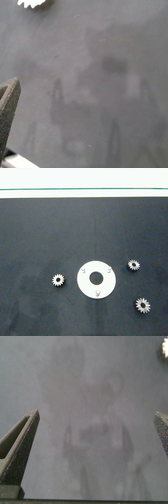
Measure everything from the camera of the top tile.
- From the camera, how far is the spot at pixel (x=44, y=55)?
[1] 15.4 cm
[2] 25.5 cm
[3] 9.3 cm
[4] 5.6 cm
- 2
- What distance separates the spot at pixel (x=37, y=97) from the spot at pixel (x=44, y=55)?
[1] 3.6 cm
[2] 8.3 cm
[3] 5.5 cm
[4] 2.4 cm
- 3
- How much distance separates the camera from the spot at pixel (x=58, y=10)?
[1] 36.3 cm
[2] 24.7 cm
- 2
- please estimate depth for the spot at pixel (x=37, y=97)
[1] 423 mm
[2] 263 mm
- 2
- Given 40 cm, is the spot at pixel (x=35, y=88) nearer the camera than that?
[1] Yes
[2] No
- 1
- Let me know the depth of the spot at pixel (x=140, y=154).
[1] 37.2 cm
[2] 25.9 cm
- 2
